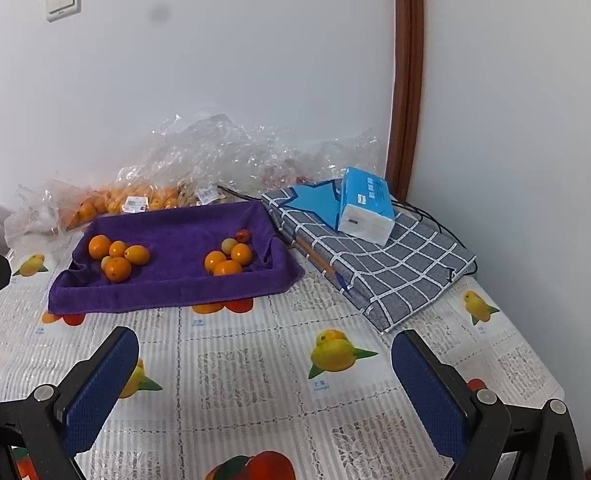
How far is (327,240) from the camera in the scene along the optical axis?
441 mm

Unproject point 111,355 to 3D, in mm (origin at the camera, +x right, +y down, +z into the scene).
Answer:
(-61, 39, 81)

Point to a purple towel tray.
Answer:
[172, 288]

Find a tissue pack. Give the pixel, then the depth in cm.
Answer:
(367, 205), 47.3 cm

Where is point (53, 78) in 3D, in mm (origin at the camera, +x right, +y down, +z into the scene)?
(-538, -378, 440)

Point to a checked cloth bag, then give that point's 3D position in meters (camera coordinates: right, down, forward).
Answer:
(382, 264), at (0.133, 0.037, 0.445)

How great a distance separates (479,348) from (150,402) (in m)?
0.408

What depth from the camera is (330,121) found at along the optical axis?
69.4 cm

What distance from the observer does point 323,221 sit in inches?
20.14

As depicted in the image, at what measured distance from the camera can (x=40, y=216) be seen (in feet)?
1.331

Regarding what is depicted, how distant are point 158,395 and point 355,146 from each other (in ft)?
2.216

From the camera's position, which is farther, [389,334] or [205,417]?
[389,334]

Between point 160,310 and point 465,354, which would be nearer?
point 465,354

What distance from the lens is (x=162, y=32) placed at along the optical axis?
18.95 inches

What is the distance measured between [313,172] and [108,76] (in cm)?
52.4

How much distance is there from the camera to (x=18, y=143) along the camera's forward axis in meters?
0.476

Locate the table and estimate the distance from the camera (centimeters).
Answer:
(260,400), 27.5 centimeters

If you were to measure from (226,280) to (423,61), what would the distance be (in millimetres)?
677

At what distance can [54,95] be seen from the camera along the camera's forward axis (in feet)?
1.514

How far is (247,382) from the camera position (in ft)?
0.959

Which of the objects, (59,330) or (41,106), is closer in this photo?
(59,330)
